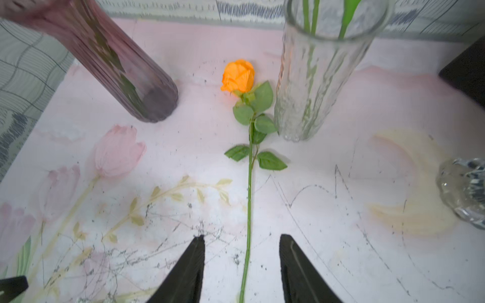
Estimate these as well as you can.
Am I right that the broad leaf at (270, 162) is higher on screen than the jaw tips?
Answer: yes
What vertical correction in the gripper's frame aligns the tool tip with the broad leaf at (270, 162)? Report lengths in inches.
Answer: down: 2
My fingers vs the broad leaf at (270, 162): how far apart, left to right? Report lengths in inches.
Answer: right: 2
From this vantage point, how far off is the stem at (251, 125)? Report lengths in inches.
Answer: 12
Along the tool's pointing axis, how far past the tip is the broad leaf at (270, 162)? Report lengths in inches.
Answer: 7
